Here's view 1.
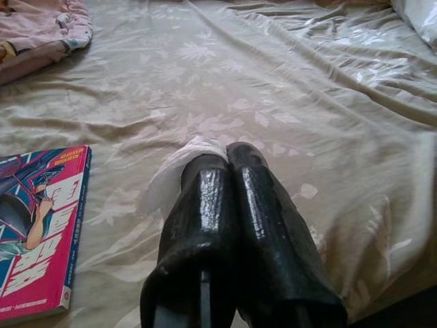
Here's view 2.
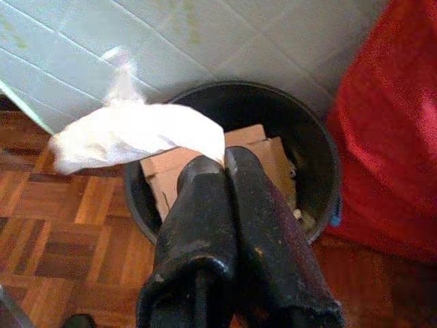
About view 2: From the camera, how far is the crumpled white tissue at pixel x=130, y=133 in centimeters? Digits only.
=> 9.8
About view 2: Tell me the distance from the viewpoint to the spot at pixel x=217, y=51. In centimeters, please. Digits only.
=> 43.5
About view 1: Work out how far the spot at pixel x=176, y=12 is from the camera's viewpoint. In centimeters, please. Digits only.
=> 80.5
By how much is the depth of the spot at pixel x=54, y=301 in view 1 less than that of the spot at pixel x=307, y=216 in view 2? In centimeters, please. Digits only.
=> 19.5
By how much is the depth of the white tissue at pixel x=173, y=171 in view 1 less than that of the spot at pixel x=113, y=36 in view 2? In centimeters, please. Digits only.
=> 32.0
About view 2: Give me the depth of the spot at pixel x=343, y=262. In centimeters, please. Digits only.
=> 58.4
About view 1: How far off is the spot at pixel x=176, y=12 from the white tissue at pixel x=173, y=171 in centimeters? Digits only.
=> 83.2
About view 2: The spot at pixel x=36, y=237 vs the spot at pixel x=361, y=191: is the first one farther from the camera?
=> Yes
